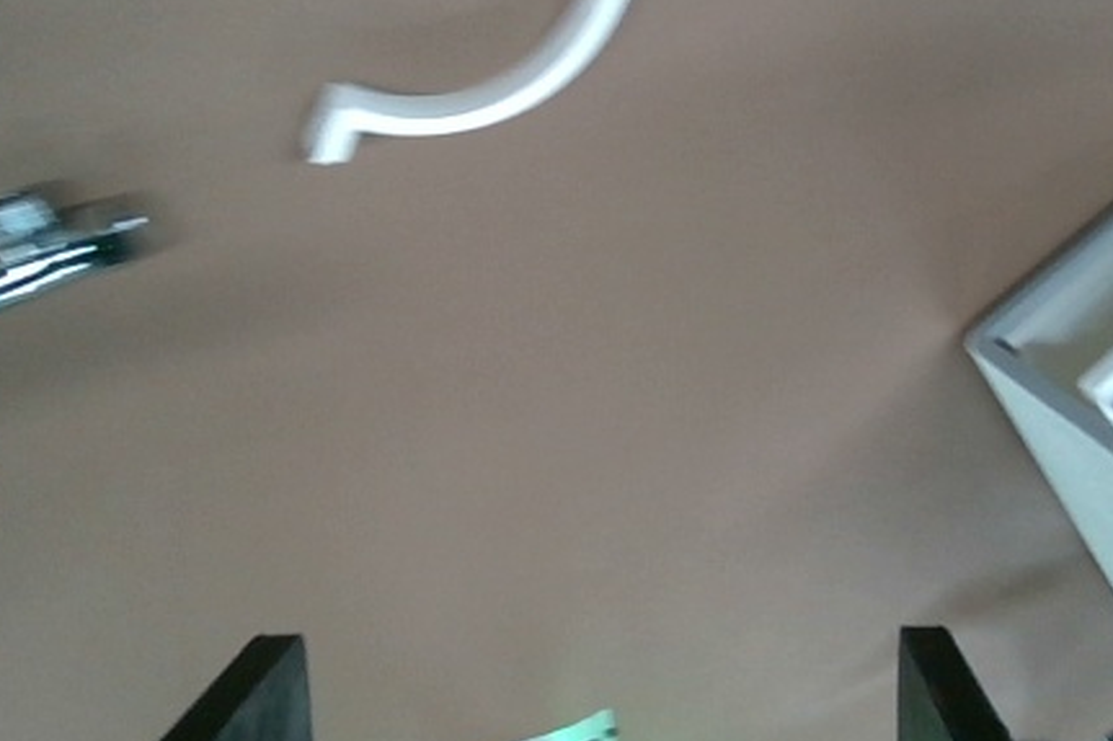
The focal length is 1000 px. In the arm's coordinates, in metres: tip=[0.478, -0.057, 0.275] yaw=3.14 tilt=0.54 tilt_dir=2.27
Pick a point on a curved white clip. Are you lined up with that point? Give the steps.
Curved white clip: pixel (349, 109)
Going straight down, the gripper lands at: (392, 139)
Gap right in the picture ≈ -0.013 m
Gap up in the picture ≈ 0.012 m
Picture right, in the arm's axes = (cos(yaw), sin(yaw)) = (cos(3.14), sin(3.14)) = (-1.000, 0.002)
Picture up, in the arm's axes = (-sin(yaw), cos(yaw)) = (-0.002, -1.000)
Move = gap right * picture right + gap up * picture up = -0.013 * (-1.000, 0.002) + 0.012 * (-0.002, -1.000) = (0.013, -0.012) m
New position = tip + move = (0.478, -0.057) + (0.013, -0.012) = (0.491, -0.069) m
Distance to move = sqrt(0.013^2 + (-0.012)^2) = 0.018 m
Lined up (within 0.02 m)? 0.018 < 0.02, so yes
